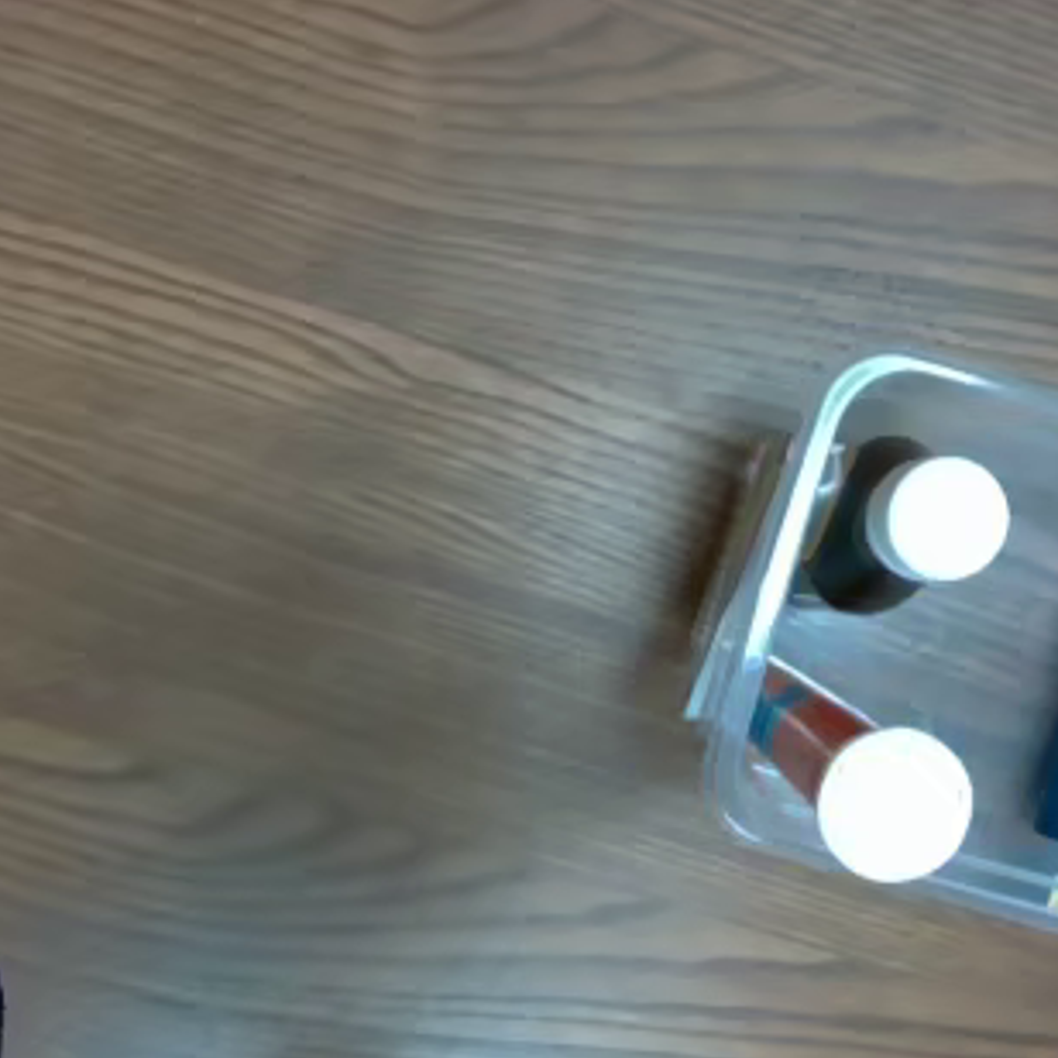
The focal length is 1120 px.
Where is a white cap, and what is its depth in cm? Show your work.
Position in the image: (894, 798)
Edge pixels: (815, 805), (970, 805)
Size in the image = 970 - 815 = 155 px
True size ≈ 3.4 cm
Depth = focal length * true size / size in the image = 1120 * 3.4 / 155 = 24.6 cm
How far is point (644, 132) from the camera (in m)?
0.369
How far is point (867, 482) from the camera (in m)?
0.297
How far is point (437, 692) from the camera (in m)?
0.380
